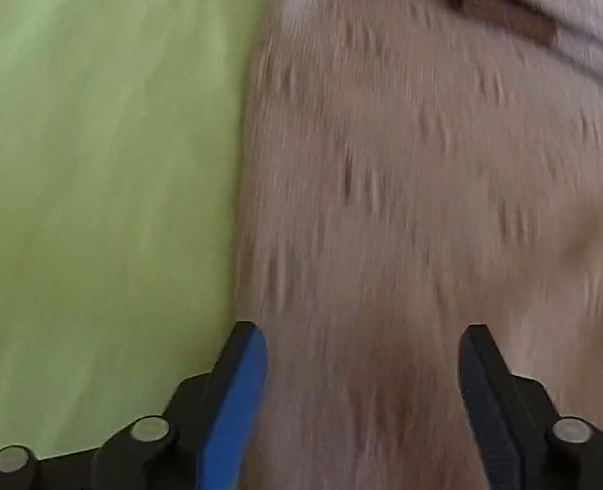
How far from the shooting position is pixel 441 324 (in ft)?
0.51

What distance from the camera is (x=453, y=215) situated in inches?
6.97

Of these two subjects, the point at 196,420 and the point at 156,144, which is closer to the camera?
the point at 196,420

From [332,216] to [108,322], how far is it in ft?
0.26

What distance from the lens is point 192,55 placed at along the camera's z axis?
0.604 ft

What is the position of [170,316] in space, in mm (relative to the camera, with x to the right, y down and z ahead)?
(-40, 22, 147)

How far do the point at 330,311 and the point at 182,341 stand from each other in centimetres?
4.5

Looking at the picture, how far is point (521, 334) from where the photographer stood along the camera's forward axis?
0.529 feet

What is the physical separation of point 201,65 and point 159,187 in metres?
0.06

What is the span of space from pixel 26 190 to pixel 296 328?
98mm

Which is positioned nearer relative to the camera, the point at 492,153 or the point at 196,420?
the point at 196,420

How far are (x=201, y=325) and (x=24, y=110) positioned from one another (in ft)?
0.33

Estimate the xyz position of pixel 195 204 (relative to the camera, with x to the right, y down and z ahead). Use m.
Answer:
(-0.035, -0.013, 0.162)

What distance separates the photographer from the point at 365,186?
17.0 cm

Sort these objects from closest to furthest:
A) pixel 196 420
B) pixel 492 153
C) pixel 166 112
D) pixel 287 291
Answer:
1. pixel 196 420
2. pixel 287 291
3. pixel 166 112
4. pixel 492 153

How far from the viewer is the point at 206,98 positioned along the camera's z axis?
17.8 centimetres

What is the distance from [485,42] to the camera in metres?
0.23

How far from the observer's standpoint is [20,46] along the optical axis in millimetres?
164

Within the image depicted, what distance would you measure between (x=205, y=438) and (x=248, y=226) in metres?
0.09

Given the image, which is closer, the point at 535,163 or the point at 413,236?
the point at 413,236

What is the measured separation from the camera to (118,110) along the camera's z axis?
0.17m

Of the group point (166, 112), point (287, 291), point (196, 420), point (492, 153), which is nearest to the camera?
point (196, 420)

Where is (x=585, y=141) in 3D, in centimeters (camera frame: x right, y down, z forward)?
(14.9, -5.3, 22.9)
